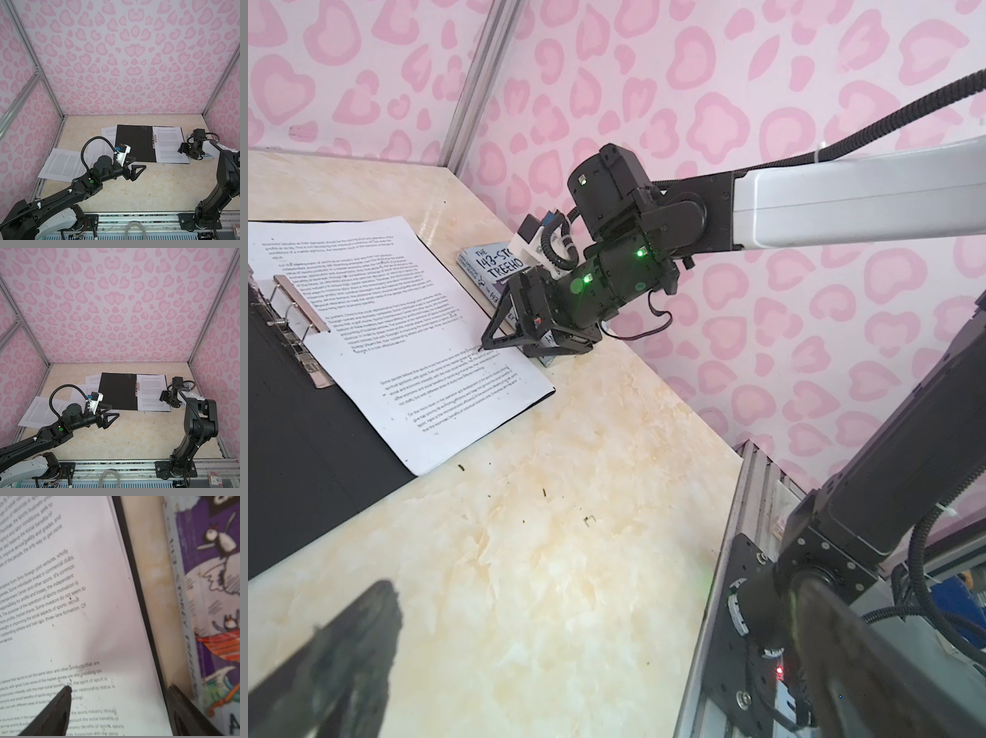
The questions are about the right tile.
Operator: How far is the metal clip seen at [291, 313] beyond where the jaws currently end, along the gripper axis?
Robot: The approach depth from the fingertips to the metal clip seen at [291, 313] is about 10.9 in.
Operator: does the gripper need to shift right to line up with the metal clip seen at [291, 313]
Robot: no
